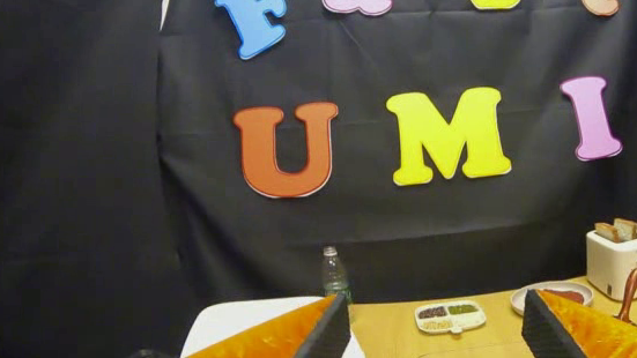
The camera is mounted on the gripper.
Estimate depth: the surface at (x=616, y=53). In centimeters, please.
It's roughly 75.5 centimeters from the lens.
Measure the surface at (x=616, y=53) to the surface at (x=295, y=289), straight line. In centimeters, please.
The distance is about 123.8 centimeters.
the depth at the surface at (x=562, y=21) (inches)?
32.1 inches, roughly.
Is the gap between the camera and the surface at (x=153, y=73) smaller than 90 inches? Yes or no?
yes
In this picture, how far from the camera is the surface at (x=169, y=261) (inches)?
40.2 inches.
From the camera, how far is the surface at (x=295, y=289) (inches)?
40.1 inches or so.
